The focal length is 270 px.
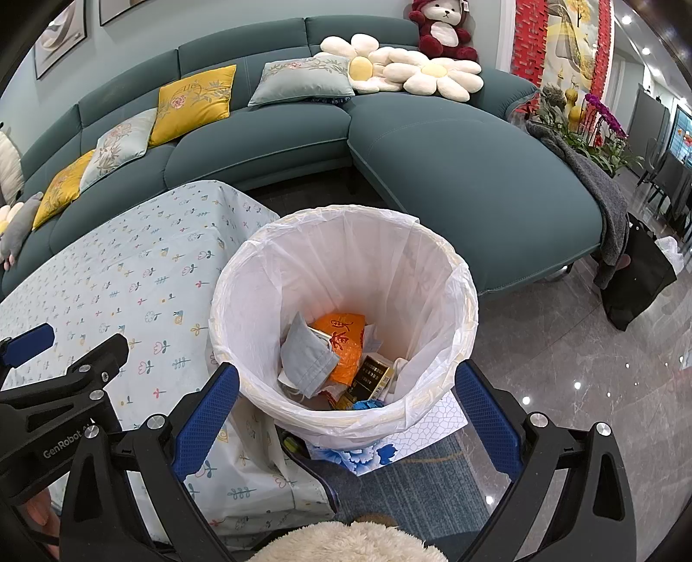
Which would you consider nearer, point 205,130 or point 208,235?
point 208,235

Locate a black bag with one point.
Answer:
(636,281)

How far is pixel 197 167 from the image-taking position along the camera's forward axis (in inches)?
28.95

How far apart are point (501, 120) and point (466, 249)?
0.774m

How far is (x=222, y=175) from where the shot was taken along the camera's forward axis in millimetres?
787

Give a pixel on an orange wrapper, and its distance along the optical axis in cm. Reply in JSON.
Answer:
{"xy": [341, 346], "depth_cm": 35.6}

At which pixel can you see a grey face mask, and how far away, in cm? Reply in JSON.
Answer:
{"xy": [305, 354], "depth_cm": 32.2}

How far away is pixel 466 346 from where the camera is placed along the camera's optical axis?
0.190 meters

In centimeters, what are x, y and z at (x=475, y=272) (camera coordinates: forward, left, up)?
(42.5, -22.0, 3.2)

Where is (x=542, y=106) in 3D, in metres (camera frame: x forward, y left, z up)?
(0.946, -1.116, 1.054)

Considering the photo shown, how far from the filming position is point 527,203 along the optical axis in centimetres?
44.5

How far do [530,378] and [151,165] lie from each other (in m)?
1.452

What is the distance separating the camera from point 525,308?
0.758 metres

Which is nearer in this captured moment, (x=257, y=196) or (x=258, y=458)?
(x=258, y=458)

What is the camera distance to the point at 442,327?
25.6 centimetres

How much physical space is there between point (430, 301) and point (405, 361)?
0.295 feet

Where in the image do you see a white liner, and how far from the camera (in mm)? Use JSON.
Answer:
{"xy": [432, 276], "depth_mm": 295}

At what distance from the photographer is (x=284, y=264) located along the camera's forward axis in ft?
1.060

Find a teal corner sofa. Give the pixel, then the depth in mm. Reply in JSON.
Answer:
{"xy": [454, 164], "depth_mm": 513}

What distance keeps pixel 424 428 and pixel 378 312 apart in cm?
20.7

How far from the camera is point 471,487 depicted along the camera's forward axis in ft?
1.486

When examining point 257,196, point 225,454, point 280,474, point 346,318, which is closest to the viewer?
point 225,454
